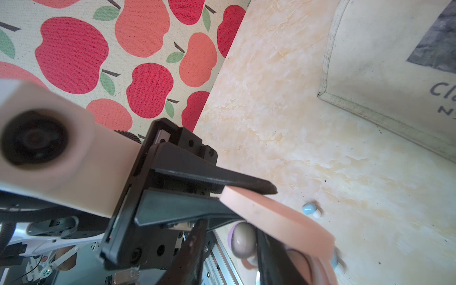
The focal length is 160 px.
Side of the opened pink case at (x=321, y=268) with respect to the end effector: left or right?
Right.
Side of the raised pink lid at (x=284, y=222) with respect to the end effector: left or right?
Right.
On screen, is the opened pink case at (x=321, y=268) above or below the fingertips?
Below.
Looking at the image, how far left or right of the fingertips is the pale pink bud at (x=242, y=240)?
Right 0.7 centimeters.
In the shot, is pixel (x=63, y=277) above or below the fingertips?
Below.
